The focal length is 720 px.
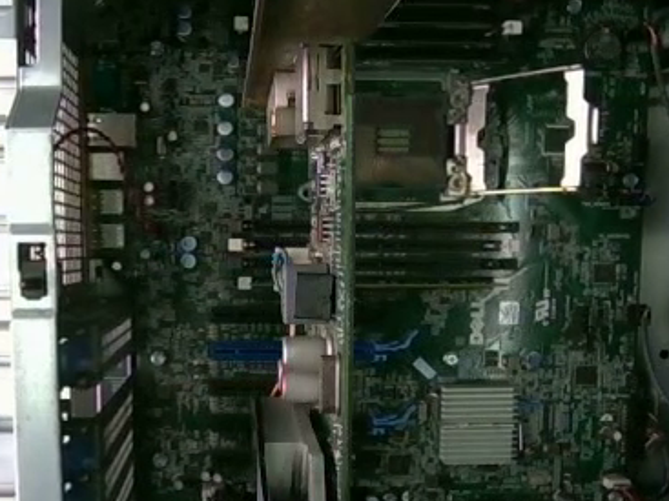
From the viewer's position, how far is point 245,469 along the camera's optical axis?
396 millimetres

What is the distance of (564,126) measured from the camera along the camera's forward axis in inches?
16.47

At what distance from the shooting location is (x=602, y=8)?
423mm

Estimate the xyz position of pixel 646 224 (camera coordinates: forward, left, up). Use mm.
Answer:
(436, -178, 14)

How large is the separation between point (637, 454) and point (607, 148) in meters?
0.176

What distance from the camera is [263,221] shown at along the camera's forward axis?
1.303ft

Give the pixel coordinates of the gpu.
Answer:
(319, 314)

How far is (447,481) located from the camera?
412 millimetres

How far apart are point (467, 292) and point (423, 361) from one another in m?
0.046

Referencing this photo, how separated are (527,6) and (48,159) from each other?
276 millimetres

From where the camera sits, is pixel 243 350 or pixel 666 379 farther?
pixel 666 379

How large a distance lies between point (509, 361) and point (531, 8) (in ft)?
0.633

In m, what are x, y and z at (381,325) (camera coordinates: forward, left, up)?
(0.407, -0.026, -0.042)

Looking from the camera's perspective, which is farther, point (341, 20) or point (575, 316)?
point (575, 316)

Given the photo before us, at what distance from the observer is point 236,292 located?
1.300 ft

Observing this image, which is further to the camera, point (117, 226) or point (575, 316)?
point (575, 316)

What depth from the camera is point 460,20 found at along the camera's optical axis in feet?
1.342

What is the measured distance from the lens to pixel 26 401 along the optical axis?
9.45 inches
